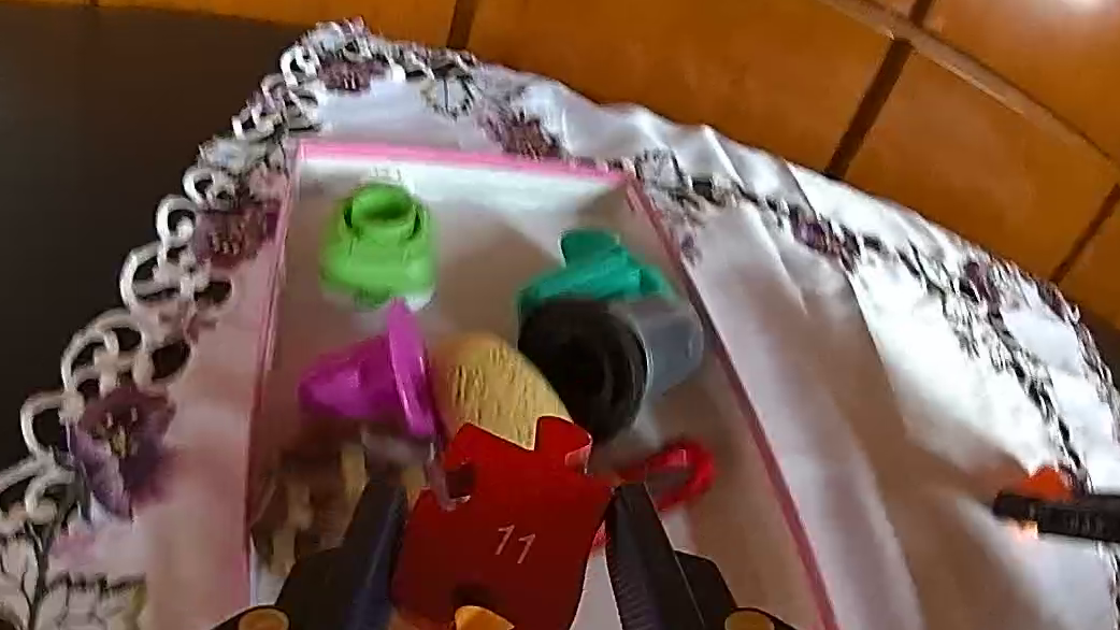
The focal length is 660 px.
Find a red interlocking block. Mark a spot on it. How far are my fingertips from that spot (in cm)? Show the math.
Where the fingertips would meet: pixel (501, 497), depth ≈ 13.1 cm
Red interlocking block: pixel (510, 538), depth ≈ 10.8 cm
Forward = object depth − fingertip depth = 10.8 − 13.1 = -2.3 cm
Right of the fingertips ≈ 0.2 cm
Down from the fingertips ≈ 0.1 cm
Total distance = √(forward² + right² + down²) = √((-2.3)² + 0.2² + 0.1²) = 2.3 cm
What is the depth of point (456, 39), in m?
0.538
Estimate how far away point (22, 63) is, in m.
0.396
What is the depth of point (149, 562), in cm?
18.7
